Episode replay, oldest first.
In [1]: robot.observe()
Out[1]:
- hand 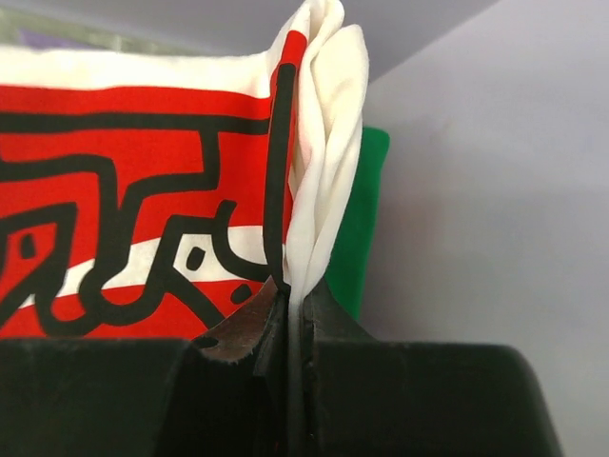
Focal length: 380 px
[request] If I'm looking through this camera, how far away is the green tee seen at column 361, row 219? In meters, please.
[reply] 0.228
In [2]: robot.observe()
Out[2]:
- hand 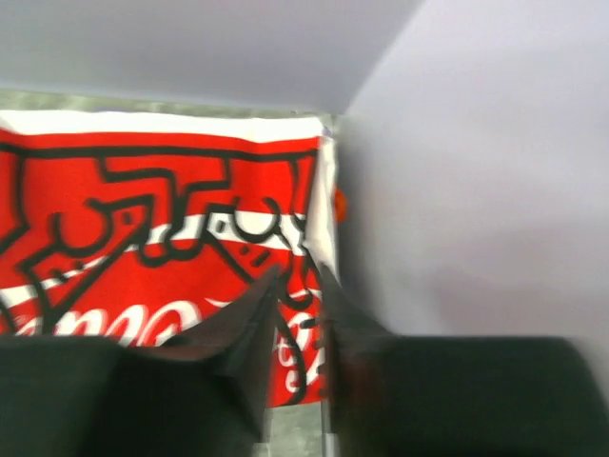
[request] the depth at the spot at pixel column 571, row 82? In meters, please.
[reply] 0.144
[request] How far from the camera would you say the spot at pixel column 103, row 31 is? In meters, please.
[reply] 0.277
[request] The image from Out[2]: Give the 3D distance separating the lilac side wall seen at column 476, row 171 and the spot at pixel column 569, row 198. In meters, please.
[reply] 0.059
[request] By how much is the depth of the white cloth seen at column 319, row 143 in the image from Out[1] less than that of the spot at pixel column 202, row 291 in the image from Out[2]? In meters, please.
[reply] 0.132
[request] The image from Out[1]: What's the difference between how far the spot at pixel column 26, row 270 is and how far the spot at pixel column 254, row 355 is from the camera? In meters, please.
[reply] 0.097
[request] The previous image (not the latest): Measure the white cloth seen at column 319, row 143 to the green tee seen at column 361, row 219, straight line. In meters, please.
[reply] 0.112
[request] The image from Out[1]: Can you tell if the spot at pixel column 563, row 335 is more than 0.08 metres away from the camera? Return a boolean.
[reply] True
